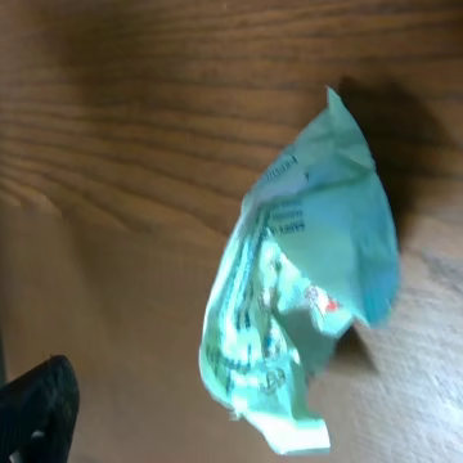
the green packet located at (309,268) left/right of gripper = right
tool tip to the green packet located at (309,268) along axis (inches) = 0.8
